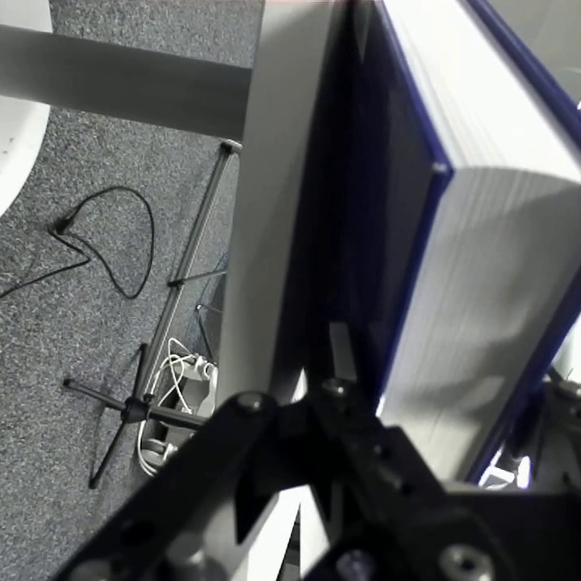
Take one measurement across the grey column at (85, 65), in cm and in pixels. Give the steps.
Real size ≈ 8.4 cm
Opposite edges: (78, 109), (90, 41)
Size in the image = sqrt((90 - 78)^2 + (109 - 41)^2) = 69 px
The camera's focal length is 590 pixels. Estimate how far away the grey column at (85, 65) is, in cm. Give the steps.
Depth = focal length * real size / size in the image = 590 * 8.4 / 69 = 71.8 cm
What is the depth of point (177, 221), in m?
1.84
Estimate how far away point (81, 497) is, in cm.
154.2
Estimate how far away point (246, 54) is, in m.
2.20
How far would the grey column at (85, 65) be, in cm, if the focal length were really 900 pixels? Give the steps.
Depth = focal length * real size / size in the image = 900 * 8.4 / 69 = 109.6 cm
